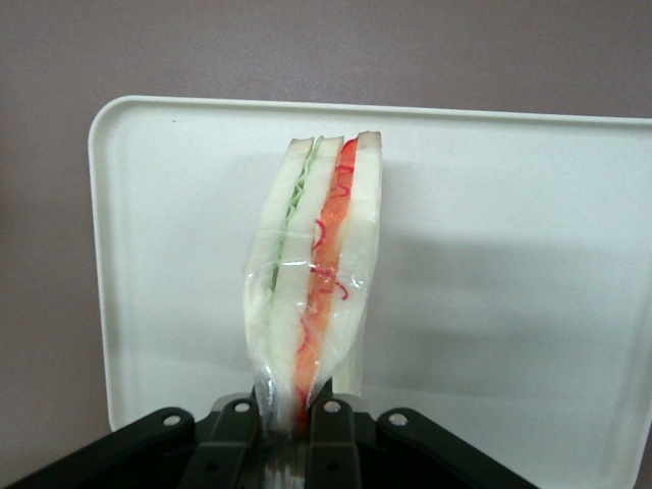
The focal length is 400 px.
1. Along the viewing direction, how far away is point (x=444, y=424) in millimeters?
About 281 mm
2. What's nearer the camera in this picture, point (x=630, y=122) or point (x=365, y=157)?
Point (x=365, y=157)
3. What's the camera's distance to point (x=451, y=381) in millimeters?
About 274 mm
